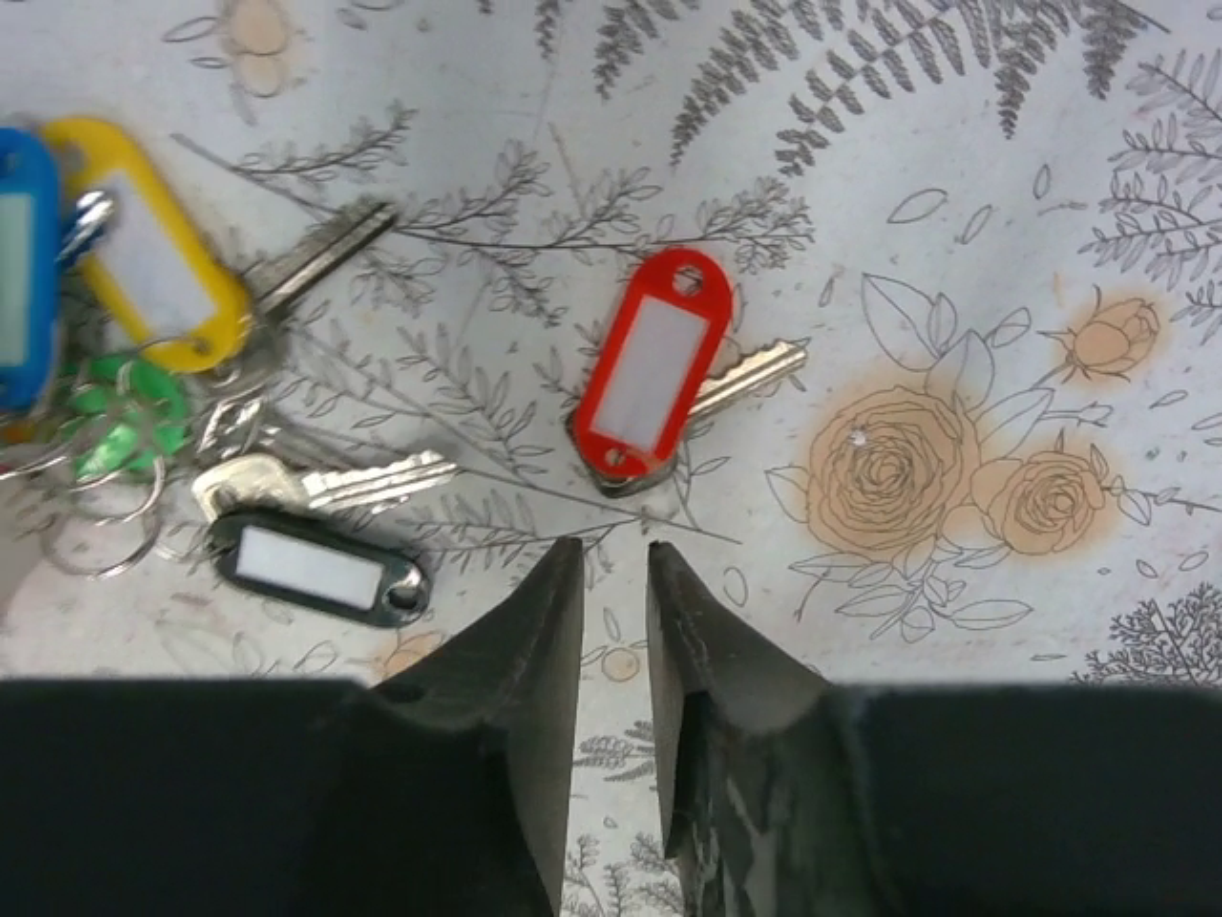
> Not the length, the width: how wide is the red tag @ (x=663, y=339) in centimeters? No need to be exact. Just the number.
2
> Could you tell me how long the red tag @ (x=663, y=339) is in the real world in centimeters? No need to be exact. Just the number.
5
